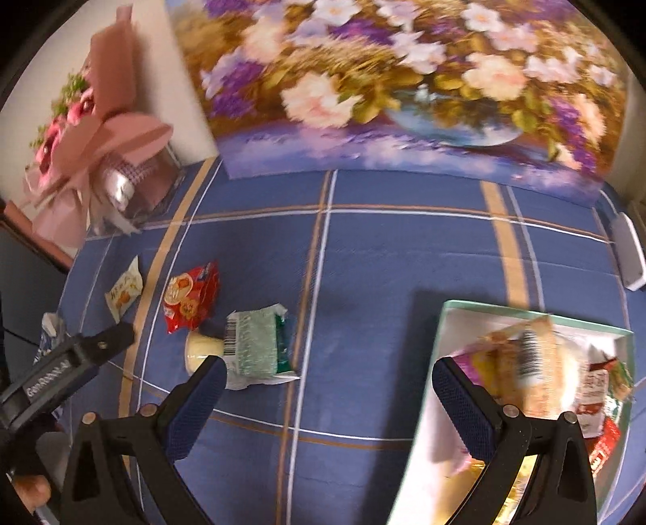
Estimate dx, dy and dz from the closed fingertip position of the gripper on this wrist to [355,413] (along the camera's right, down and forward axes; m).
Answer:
(0.022, 0.069, 0.053)

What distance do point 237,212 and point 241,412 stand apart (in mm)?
237

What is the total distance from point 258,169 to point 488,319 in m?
0.33

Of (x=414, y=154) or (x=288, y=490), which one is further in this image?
(x=414, y=154)

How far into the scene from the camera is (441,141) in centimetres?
23.3

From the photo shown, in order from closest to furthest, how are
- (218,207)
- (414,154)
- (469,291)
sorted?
(469,291) < (414,154) < (218,207)

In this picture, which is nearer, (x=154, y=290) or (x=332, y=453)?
(x=332, y=453)

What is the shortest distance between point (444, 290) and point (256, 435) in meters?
0.21

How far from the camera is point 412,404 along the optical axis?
0.581ft

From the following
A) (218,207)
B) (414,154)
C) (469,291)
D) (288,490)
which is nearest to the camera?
(288,490)

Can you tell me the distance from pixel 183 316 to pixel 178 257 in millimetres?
130

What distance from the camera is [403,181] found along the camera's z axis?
27.3 centimetres

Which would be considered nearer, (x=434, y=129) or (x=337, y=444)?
(x=337, y=444)

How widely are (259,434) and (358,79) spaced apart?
358mm

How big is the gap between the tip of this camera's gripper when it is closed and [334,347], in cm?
8.1

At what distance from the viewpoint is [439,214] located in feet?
0.81

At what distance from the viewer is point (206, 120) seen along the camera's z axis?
0.25m

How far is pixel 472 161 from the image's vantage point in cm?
24.1

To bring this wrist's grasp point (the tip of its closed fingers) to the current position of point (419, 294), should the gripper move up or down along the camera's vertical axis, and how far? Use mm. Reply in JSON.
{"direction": "up", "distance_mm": 27}

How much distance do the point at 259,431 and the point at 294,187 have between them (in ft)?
0.91

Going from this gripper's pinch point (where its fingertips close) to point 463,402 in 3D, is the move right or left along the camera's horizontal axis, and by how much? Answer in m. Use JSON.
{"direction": "right", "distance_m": 0.050}

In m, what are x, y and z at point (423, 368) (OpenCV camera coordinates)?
(0.080, 0.070, 0.187)

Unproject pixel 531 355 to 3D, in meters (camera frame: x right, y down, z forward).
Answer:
(0.127, 0.045, 0.110)

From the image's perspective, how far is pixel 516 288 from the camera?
0.20 meters

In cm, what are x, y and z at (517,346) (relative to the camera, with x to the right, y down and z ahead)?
(12.2, 4.0, 12.0)

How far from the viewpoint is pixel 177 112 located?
11.18 inches

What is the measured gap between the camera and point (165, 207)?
337mm
